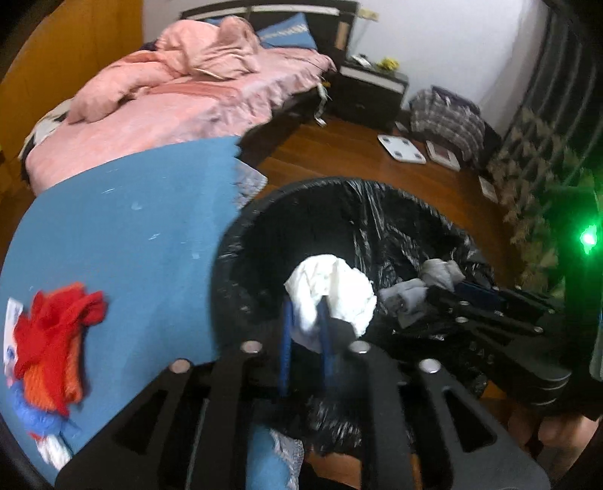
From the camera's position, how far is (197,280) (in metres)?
0.218

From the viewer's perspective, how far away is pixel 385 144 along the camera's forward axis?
1415mm

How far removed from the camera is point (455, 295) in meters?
0.151

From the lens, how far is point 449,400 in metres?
0.052

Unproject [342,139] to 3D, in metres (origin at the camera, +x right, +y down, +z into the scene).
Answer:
(0.257, -0.711, 1.399)

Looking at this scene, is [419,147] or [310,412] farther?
[419,147]

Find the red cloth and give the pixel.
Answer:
(56, 336)

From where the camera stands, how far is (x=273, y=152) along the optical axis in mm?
1221

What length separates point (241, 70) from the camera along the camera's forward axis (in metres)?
0.791

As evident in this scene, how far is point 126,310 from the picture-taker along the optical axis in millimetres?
186

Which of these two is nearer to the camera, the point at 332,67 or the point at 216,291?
the point at 216,291

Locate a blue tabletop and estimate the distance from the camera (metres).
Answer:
(124, 233), 0.238 metres

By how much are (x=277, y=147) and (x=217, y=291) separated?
4.036 ft

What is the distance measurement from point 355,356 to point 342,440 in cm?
10.1

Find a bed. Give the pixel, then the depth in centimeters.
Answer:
(170, 106), 60.0 centimeters

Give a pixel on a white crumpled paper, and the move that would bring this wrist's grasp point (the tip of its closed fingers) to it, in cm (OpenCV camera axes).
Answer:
[335,290], offset (1.8, -1.1, -0.4)

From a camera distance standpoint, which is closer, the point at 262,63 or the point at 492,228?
the point at 262,63

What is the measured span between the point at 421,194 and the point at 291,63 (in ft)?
3.673

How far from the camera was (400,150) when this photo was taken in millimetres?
1401

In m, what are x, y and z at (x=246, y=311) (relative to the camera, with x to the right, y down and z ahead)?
(-0.046, 0.052, 0.179)

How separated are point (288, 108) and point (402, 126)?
111.6 centimetres
